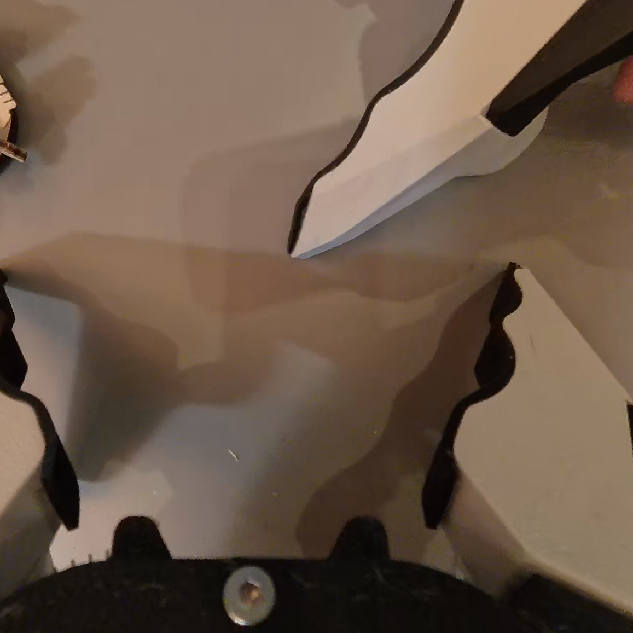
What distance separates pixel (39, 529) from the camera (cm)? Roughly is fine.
I'd estimate 6 centimeters.
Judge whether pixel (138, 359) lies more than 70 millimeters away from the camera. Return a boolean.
True
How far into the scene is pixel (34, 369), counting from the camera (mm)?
It's about 125 millimeters away.
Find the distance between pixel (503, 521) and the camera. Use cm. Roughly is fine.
Pixel (503, 521) sits about 7 centimeters away.
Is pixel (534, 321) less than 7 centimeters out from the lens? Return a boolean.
False
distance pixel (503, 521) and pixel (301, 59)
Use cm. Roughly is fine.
Approximately 14 centimeters.
